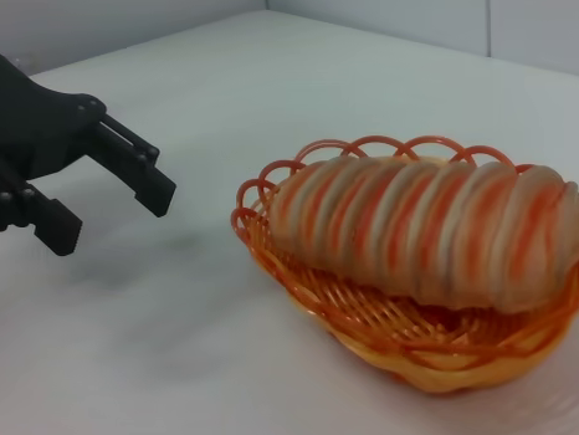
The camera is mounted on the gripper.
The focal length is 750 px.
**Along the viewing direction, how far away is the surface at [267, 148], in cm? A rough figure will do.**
57cm from the camera.

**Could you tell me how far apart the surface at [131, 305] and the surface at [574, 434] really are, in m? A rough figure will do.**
0.23m or so.

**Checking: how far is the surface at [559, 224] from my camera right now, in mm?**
Depth: 297mm.

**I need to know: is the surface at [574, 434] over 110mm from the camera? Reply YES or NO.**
YES

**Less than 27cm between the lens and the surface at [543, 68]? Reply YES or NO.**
NO

